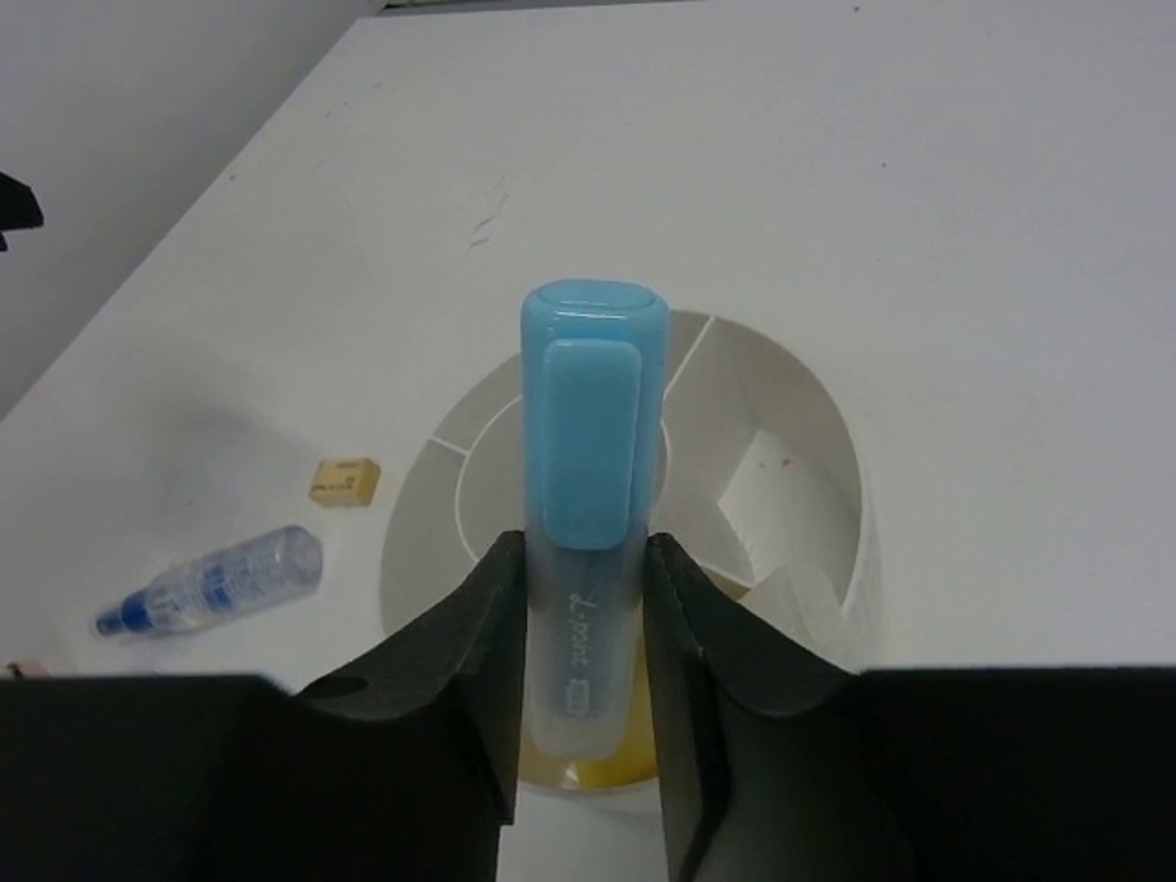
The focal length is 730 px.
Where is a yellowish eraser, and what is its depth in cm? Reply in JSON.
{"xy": [344, 482], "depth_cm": 37.2}
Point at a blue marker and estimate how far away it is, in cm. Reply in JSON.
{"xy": [594, 335], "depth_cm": 10.6}
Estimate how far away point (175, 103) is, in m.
0.692
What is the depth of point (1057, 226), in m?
0.301
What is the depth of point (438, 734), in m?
0.061
